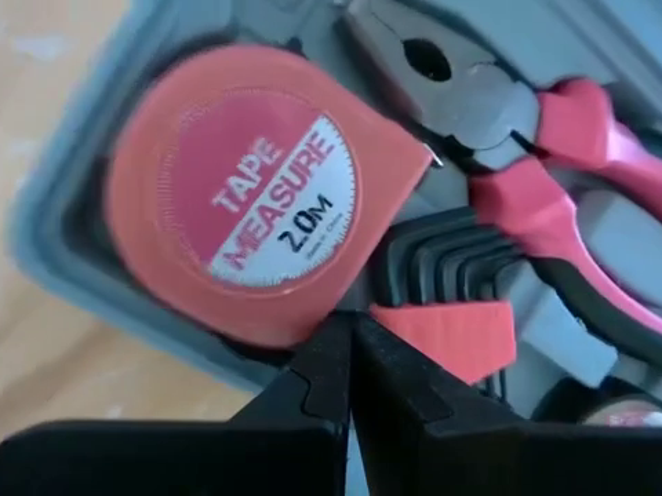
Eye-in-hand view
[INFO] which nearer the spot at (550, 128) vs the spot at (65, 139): the spot at (65, 139)
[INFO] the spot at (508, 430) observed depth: 3.7 centimeters
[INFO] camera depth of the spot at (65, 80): 10.3 centimeters
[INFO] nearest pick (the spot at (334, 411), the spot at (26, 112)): the spot at (334, 411)
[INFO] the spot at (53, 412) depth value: 11.5 centimeters
